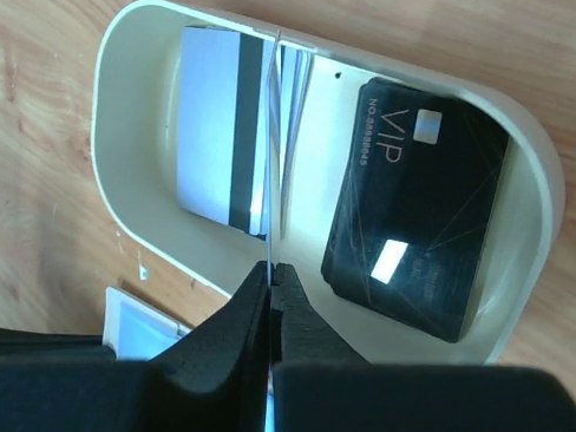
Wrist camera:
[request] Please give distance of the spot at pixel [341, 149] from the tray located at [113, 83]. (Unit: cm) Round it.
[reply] about 11 cm
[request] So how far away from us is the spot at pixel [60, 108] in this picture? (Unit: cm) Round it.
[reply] about 32 cm
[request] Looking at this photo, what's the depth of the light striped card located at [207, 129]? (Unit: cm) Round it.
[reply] about 23 cm
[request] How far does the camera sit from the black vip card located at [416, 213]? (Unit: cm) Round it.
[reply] about 18 cm
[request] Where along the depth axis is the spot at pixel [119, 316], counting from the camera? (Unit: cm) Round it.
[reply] about 32 cm
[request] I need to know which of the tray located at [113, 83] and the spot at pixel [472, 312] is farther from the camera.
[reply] the tray located at [113, 83]
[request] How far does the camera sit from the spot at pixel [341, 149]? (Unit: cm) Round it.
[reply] about 20 cm
